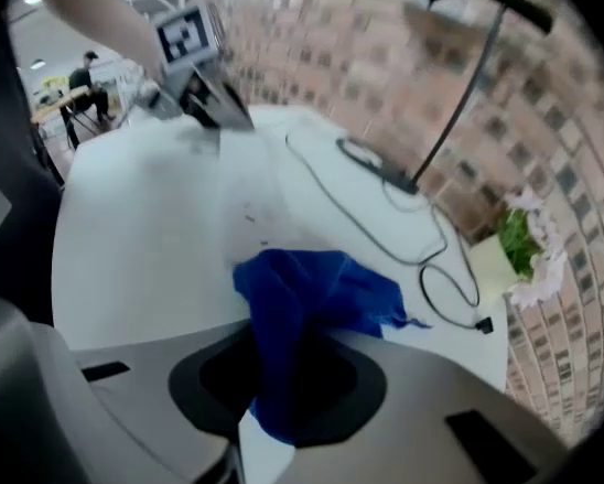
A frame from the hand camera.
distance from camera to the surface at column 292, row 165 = 24.7 centimetres
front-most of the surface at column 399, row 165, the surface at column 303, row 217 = the surface at column 303, row 217
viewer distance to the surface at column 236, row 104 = 19.5 centimetres
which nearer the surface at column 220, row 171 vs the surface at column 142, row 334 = the surface at column 142, row 334
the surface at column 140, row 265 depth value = 9.5 centimetres
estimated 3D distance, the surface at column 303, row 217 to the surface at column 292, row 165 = 11.4 centimetres
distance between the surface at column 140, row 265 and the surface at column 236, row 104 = 25.4 centimetres
